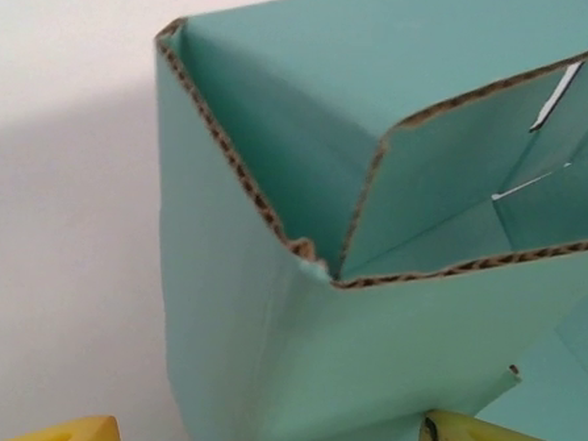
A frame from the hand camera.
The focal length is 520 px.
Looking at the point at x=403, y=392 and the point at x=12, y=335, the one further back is the point at x=12, y=335.
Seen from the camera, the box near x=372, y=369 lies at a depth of 7 cm.
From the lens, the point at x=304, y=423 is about 8 cm away.
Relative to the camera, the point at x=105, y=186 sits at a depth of 19 cm.
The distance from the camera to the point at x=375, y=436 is 10 cm.
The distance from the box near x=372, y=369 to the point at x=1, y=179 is 16 cm.
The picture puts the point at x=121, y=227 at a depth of 18 cm.
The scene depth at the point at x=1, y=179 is 18 cm.
